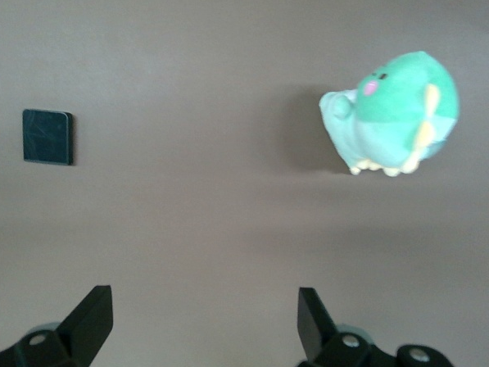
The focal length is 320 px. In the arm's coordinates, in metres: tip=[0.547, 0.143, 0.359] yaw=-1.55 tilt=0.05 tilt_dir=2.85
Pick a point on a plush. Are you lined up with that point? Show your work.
Plush: pixel (387, 124)
Spot straight below the gripper: (223, 179)
Error right in the picture ≈ 0.183 m
Error up in the picture ≈ 0.085 m
Picture right, in the arm's axes = (cos(yaw), sin(yaw)) = (cos(-1.55), sin(-1.55)) = (0.021, -1.000)
Picture up, in the arm's axes = (-sin(yaw), cos(yaw)) = (1.000, 0.021)
Move = error right × picture right + error up × picture up = 0.183 × (0.021, -1.000) + 0.085 × (1.000, 0.021) = (0.089, -0.181) m
Goal = tip + move = (0.547, 0.143) + (0.089, -0.181) = (0.636, -0.038) m
Distance to move = √(0.089² + (-0.181)²) = 0.202 m
Lined up (within 0.02 m)? 0.202 ≥ 0.02, so no
